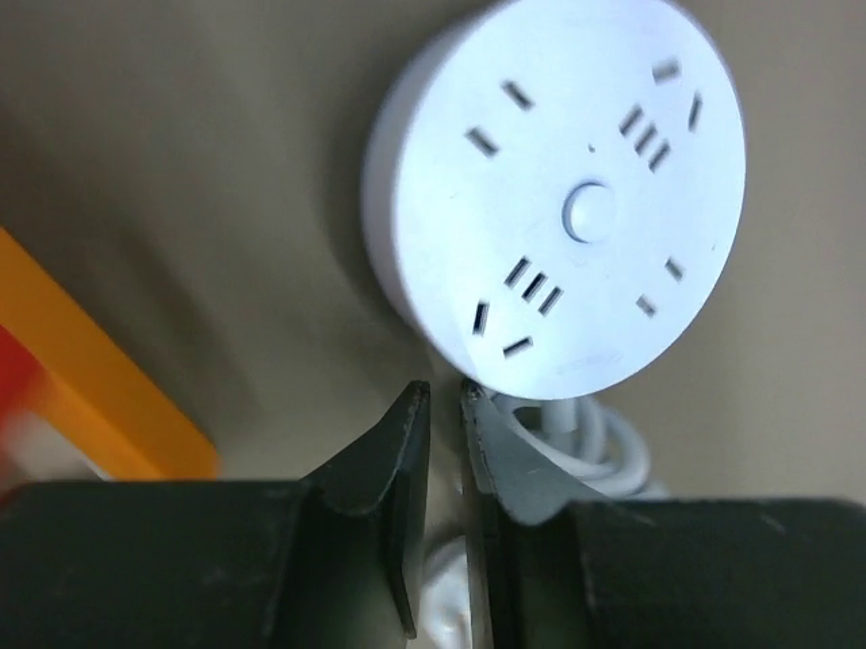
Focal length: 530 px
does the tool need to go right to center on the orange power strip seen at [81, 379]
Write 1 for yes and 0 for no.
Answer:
0
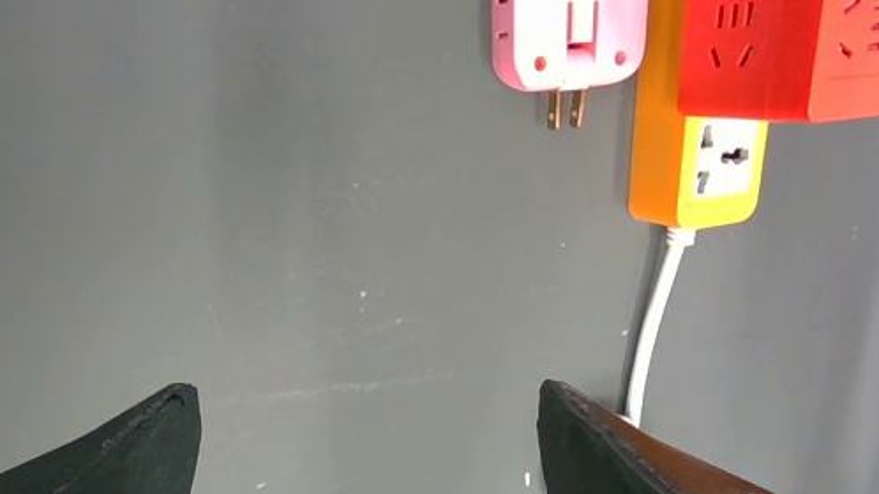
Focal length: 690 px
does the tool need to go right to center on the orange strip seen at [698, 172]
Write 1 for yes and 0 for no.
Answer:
1
